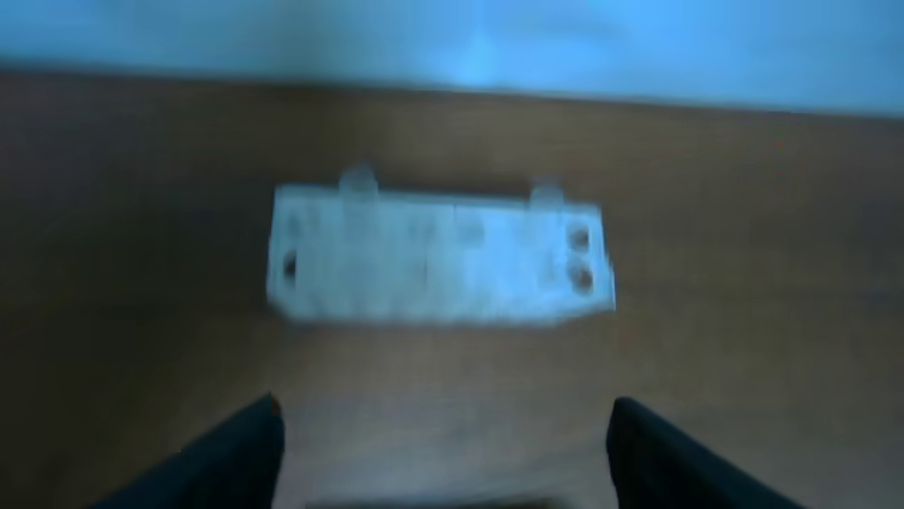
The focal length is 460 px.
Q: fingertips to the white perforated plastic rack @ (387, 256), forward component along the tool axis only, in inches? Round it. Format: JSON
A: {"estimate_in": 6}
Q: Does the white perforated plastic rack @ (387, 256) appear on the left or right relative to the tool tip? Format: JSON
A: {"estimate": "left"}
